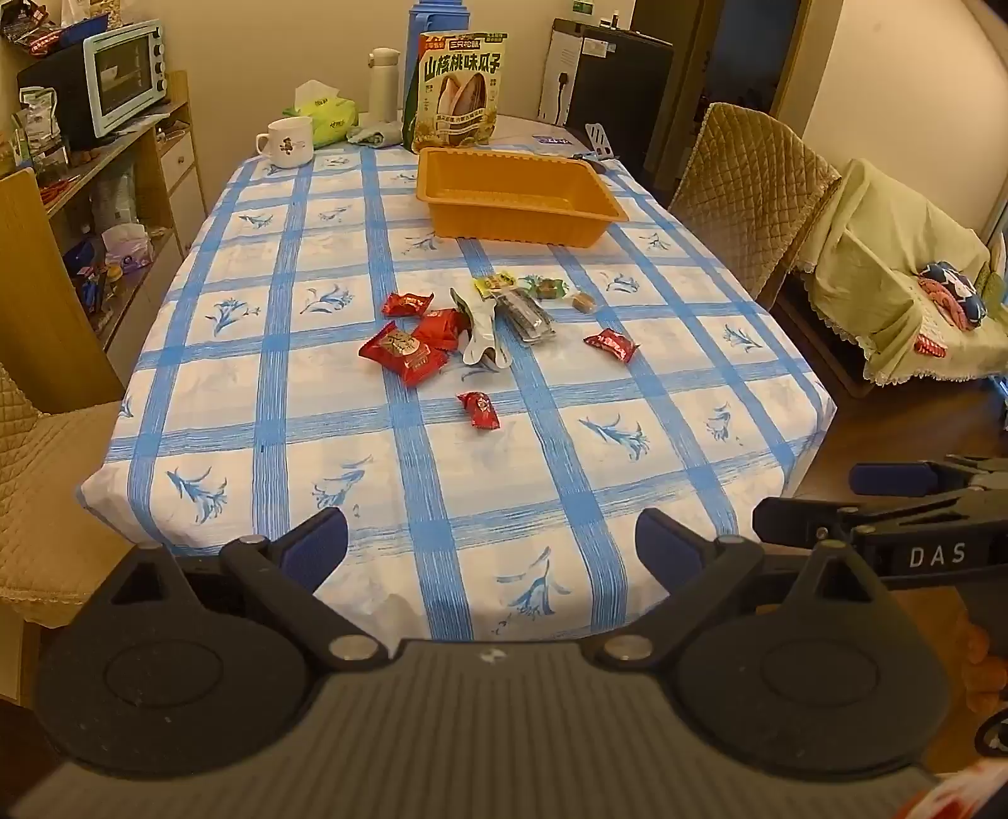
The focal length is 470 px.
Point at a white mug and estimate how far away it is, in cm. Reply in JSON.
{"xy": [288, 140], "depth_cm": 68.5}
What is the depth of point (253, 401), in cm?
37.9
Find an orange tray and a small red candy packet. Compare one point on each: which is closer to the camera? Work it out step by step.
Orange tray: pixel (463, 211), depth ≈ 55.2 cm
Small red candy packet: pixel (394, 348), depth ≈ 40.2 cm
Comparison: 40.2 < 55.2
Closer: small red candy packet
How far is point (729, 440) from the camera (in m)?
0.417
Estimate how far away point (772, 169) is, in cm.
88.7
